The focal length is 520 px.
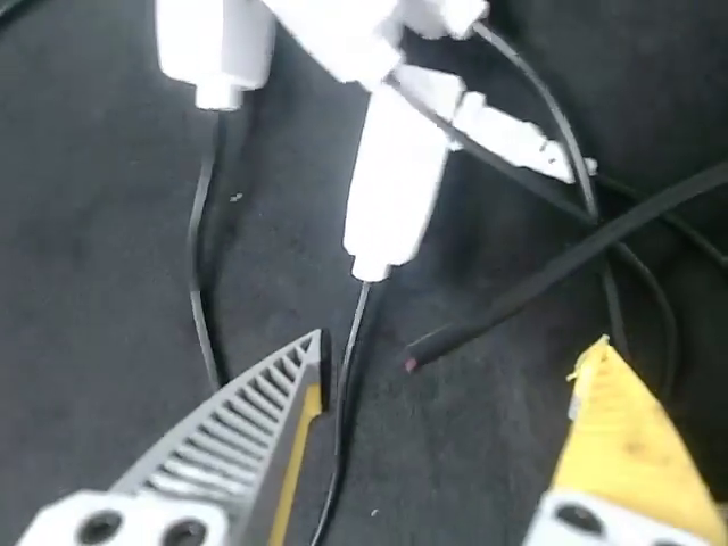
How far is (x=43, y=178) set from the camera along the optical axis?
0.19 meters

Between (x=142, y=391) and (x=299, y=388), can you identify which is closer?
(x=299, y=388)

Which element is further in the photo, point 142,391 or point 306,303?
point 142,391

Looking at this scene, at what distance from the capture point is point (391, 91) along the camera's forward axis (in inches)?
5.15

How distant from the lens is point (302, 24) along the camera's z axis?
0.13 m

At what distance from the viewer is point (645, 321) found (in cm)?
14.5

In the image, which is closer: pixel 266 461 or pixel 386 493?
pixel 266 461

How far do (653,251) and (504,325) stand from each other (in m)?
0.04

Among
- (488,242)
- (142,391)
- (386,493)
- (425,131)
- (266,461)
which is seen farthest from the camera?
(142,391)

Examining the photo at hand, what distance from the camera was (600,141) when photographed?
14.2 centimetres

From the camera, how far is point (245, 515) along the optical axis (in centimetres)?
7.5

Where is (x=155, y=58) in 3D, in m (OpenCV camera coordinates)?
(-0.066, -0.070, 0.175)

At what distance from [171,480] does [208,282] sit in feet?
0.35

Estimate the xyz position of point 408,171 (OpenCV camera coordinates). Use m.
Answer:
(0.015, -0.024, 0.133)

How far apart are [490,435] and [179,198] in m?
0.13

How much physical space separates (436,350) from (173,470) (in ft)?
0.23

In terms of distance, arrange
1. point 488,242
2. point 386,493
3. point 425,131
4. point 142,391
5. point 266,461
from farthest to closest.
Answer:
point 142,391 → point 386,493 → point 488,242 → point 425,131 → point 266,461

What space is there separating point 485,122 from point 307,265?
0.233 ft

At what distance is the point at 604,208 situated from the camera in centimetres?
14.4

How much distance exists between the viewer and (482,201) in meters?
0.15

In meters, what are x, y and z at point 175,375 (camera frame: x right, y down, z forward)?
(-0.065, 0.040, 0.191)

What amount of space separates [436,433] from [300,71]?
12.2cm

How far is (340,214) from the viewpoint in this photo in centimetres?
16.5
